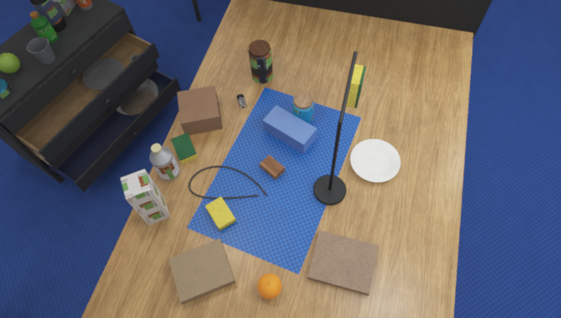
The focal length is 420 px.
> which is nearer, the surface at (528, 203) or the sponge located at (184, 148)
the sponge located at (184, 148)
> What's the depth of the battery located at (241, 101) in this frame in centimeters? Round it. Write numbers in words.
one hundred fifty centimetres
> What's the as-the-crow-flies distance from the surface at (207, 118) to the battery located at (241, 101) in centimeters? Round it. Write numbers in words.
sixteen centimetres
> hey which is further back, the surface at (159, 193) or the surface at (173, 110)
the surface at (173, 110)
> Find the depth of the box located at (199, 110). Give it in centimeters. Round it. Write numbers in words.
one hundred forty-two centimetres
> Say the depth of the plate located at (375, 160). Give it in centimeters. Round it. Write numbers in words.
one hundred thirty-eight centimetres
> Which one is more in the foreground, the surface at (330, 296) or the surface at (258, 48)?
the surface at (330, 296)
